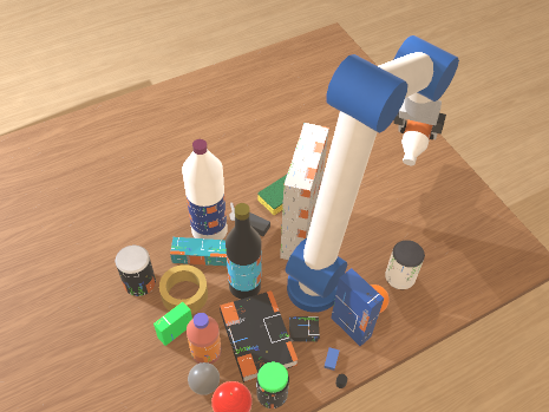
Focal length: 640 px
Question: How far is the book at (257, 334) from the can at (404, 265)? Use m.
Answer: around 0.4 m

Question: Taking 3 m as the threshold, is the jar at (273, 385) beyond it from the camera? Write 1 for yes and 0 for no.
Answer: 0

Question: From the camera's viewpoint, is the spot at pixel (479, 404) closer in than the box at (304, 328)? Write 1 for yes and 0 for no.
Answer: 0

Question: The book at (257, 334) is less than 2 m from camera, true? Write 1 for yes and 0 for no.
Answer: 1

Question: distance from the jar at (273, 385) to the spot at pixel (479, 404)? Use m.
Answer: around 1.2 m

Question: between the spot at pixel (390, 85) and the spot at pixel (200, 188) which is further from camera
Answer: the spot at pixel (200, 188)

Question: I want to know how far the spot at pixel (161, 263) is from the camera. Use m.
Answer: around 1.5 m

